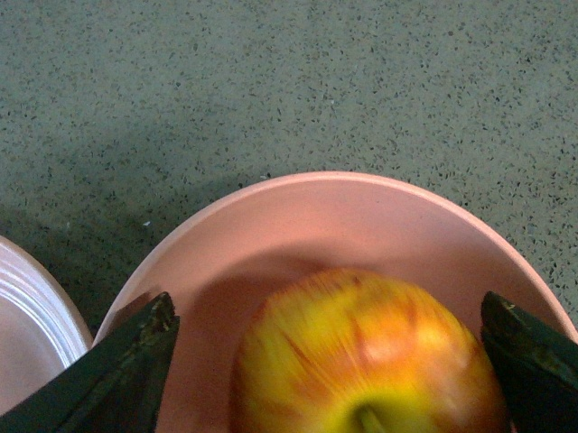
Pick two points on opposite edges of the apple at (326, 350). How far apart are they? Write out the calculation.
Physical size ≈ 6.0 cm
Endpoints: (237, 350), (483, 350)
Size in pixels = 483 - 237 = 246 px
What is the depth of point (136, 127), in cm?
18.3
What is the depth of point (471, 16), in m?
0.215
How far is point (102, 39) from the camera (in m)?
0.204
